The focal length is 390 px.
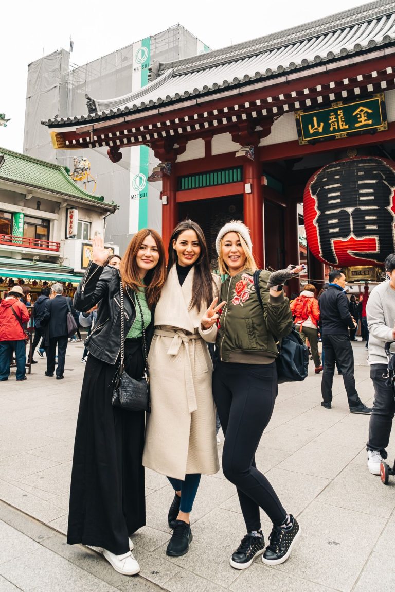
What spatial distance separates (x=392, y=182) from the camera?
6371mm

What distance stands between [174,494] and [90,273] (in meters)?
1.82

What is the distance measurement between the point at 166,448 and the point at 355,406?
3.81 metres

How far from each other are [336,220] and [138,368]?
5416 millimetres

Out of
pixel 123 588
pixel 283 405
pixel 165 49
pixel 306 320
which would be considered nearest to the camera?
pixel 123 588

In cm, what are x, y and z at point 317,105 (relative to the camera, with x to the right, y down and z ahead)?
(206, -327, 677)

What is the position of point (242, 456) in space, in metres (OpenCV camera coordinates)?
(0.23, 0.81, 2.00)

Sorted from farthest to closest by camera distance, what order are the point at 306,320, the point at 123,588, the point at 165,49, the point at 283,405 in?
the point at 165,49 → the point at 306,320 → the point at 283,405 → the point at 123,588

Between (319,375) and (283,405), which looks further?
(319,375)

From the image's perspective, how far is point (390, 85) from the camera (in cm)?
598

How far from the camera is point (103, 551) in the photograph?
2.18 meters

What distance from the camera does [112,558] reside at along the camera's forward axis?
6.73 feet

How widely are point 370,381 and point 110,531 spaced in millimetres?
6341

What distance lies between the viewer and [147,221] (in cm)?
2477

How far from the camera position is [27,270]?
65.9ft

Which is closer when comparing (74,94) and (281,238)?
(281,238)

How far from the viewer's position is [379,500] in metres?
2.77

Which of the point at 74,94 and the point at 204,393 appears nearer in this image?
the point at 204,393

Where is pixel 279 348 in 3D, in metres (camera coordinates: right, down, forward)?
(0.47, 0.30, 2.25)

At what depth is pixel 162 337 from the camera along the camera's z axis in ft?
7.43

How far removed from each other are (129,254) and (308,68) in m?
5.25

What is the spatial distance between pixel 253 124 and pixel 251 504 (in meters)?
6.82

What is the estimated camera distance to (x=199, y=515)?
8.50 feet
